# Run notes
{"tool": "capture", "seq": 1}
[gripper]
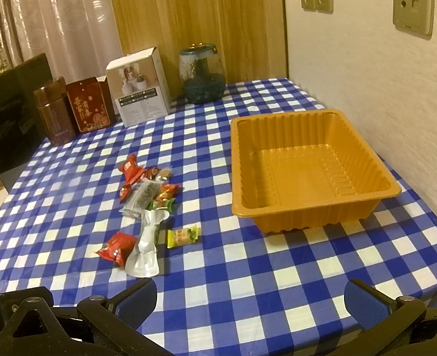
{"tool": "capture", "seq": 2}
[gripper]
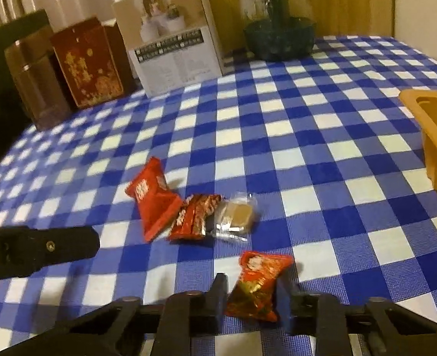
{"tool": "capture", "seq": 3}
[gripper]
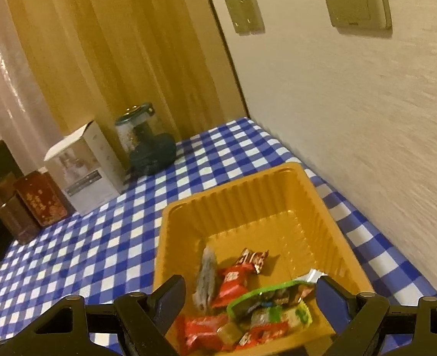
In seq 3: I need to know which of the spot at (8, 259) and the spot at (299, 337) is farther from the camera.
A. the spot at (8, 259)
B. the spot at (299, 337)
A
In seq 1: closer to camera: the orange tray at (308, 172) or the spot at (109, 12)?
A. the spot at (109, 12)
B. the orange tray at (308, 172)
B
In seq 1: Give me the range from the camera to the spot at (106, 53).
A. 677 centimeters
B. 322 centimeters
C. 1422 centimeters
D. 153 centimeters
D
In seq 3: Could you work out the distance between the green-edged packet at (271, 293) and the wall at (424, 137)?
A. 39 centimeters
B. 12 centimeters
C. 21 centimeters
C
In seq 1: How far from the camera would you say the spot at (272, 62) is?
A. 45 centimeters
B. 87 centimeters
B
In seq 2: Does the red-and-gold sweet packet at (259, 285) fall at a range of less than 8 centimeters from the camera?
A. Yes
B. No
B
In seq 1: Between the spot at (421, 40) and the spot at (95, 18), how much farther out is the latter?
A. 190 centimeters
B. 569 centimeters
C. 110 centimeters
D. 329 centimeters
C
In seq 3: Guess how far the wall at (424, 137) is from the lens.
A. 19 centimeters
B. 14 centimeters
A
